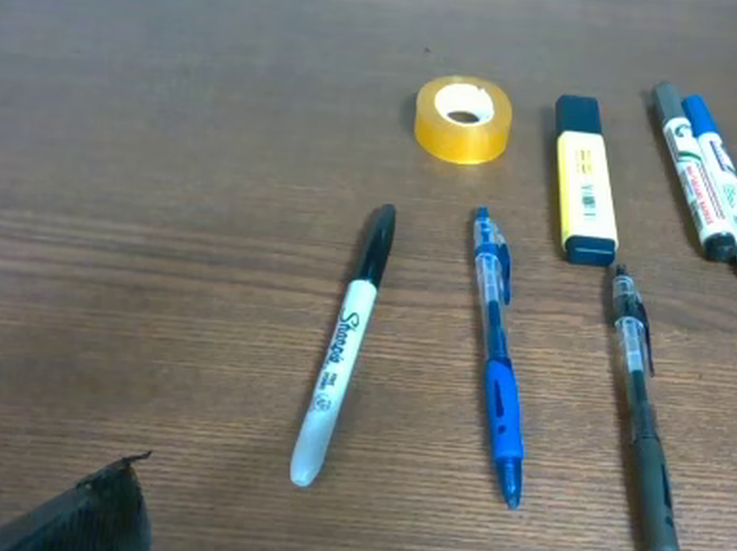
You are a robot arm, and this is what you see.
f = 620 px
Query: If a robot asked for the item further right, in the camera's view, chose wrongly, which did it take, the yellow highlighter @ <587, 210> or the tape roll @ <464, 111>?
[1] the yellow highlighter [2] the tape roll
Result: [2]
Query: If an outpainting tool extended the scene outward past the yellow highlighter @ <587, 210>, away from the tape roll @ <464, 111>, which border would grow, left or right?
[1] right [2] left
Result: [1]
